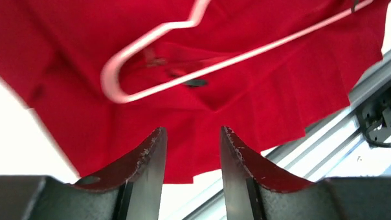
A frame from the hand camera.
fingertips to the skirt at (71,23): 0.130 metres
